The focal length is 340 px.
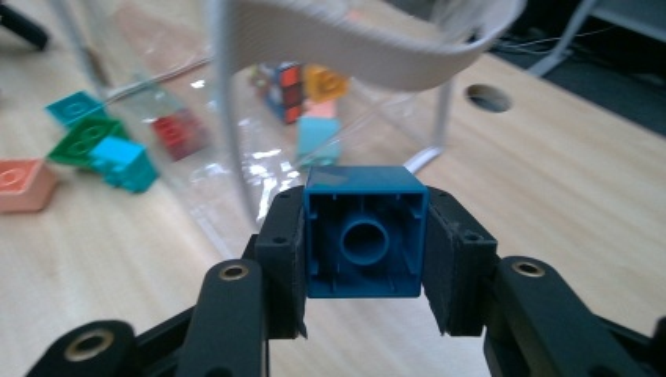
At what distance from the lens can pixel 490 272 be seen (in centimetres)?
7.2

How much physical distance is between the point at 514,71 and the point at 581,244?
0.775 ft

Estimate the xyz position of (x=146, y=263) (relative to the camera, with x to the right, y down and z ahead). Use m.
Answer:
(-0.121, 0.048, 0.221)

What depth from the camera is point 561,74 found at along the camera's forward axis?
1.635 metres

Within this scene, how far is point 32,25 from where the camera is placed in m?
0.337

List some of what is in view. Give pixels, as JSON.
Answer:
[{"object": "small blue plastic building brick", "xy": [365, 233]}]

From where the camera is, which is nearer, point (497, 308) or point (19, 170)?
point (497, 308)

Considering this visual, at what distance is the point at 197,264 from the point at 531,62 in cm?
192.5

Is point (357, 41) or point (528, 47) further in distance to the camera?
point (528, 47)

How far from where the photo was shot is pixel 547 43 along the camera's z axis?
1769mm

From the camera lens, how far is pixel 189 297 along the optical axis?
209 mm

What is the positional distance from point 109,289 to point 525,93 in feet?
1.396

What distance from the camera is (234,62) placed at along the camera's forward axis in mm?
95

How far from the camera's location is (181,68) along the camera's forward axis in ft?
1.137

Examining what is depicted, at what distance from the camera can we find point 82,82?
1.083 ft

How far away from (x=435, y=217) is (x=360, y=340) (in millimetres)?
145

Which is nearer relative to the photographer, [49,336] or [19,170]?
[49,336]

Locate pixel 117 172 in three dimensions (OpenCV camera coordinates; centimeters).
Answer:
(-14.7, -1.1, 23.2)
